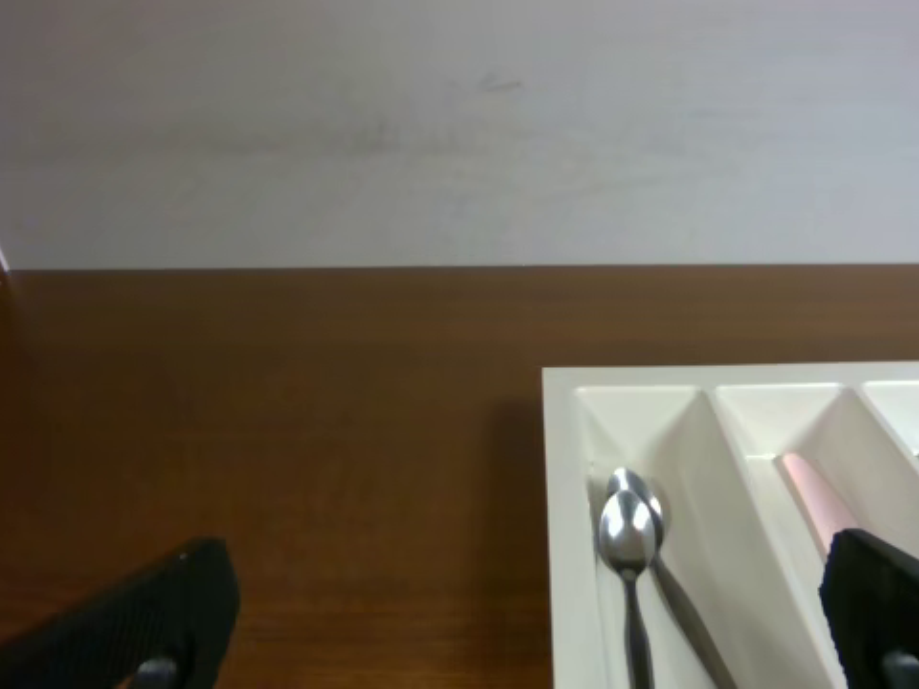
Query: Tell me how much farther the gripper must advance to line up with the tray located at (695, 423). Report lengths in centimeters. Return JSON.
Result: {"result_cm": 21.8}
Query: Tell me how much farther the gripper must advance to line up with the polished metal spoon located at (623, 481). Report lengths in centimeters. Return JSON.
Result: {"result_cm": 17.9}
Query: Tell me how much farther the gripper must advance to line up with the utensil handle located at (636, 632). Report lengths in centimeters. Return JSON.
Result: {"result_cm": 11.4}
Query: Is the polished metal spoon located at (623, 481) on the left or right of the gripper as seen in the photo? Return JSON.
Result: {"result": "right"}
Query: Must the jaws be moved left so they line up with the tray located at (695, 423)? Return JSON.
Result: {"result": false}
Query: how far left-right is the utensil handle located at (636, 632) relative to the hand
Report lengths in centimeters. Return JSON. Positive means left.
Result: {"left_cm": -4.4}
